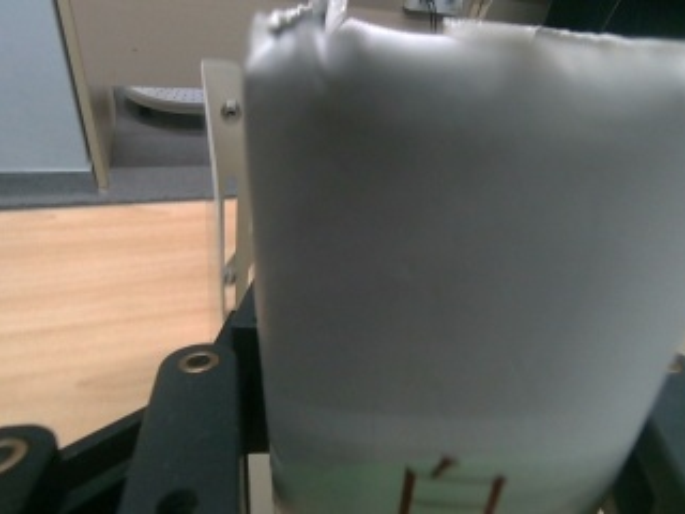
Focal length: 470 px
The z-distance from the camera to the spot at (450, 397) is six centimetres.
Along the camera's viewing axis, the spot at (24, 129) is one hundred twenty-five centimetres out.
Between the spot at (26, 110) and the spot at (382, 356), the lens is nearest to the spot at (382, 356).
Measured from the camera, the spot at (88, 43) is one hundred eighteen centimetres away.
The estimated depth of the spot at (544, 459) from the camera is six centimetres.
